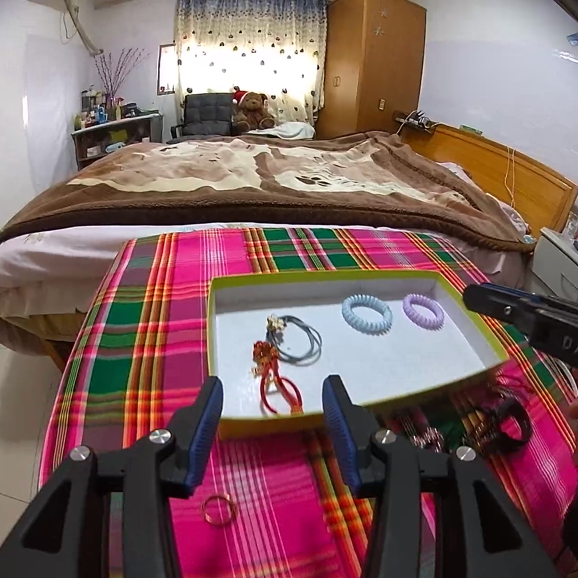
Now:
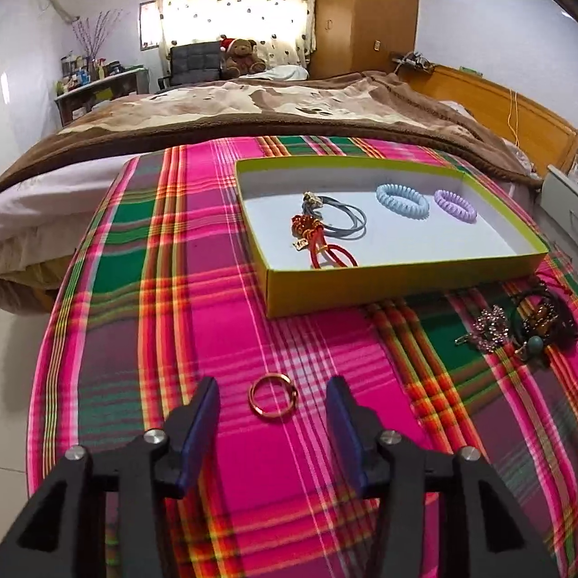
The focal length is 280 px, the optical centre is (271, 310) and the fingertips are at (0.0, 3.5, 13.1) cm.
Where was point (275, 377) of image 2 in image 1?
[221, 496]
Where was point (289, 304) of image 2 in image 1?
[237, 433]
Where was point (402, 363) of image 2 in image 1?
[323, 481]
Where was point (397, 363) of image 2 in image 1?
[319, 481]
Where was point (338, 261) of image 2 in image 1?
[286, 392]
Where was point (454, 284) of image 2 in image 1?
[395, 407]
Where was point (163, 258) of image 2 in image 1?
[145, 371]
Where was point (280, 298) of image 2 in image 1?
[229, 431]
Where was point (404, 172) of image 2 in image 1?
[376, 280]
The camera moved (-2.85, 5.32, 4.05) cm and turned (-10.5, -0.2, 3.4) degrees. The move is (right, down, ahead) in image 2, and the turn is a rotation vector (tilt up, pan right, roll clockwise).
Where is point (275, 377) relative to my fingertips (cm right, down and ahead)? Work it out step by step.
Same point in image 1: (221, 496)
Lens distortion: too large to triangulate
Estimated depth: about 13.0 cm
Right of the camera = (x - centre x) * depth / focal length = (275 - 271) * 13.0 / 280 = 0.2 cm
Down from the camera = (y - centre y) * depth / focal length = (377 - 310) * 13.0 / 280 = 3.1 cm
From the fingertips = (right, down, depth) - fingertips = (0.2, 3.1, 13.0) - (0.0, 3.5, 13.1) = (0.2, -0.4, -0.1) cm
Between the fingers? yes
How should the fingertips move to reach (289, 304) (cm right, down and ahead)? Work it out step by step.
Same point in image 1: (237, 433)
Lens distortion: too large to triangulate
Estimated depth: about 14.3 cm
Right of the camera = (x - centre x) * depth / focal length = (289 - 271) * 14.3 / 280 = 0.9 cm
Down from the camera = (y - centre y) * depth / focal length = (304 - 310) * 14.3 / 280 = -0.3 cm
From the fingertips = (right, down, depth) - fingertips = (0.9, -0.3, 14.3) - (0.0, 3.5, 13.1) = (0.9, -3.8, 1.2) cm
Between the fingers? no
